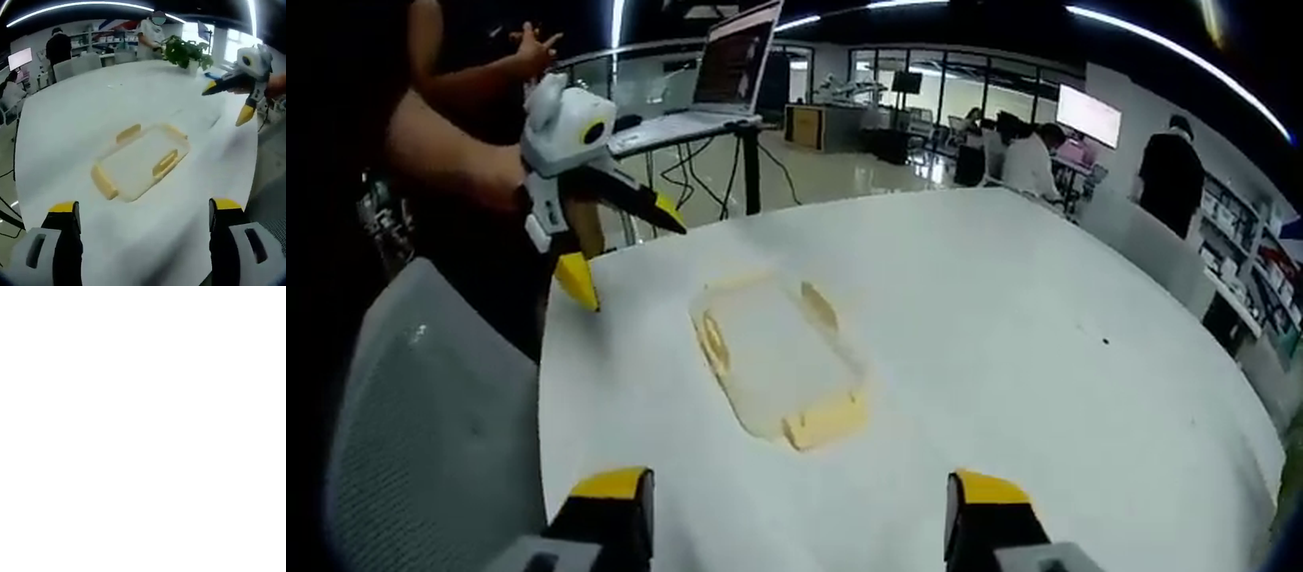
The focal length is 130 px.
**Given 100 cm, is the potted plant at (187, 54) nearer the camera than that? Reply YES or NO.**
YES

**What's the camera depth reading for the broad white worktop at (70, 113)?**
36.1 cm

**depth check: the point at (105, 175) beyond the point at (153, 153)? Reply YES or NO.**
NO

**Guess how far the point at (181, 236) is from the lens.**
13.4 cm

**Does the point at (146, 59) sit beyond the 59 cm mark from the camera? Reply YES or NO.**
YES

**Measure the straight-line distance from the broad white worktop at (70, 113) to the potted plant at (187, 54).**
79.8 cm

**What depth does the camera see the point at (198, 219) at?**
15.0 cm

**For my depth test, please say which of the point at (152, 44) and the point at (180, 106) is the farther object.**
the point at (152, 44)

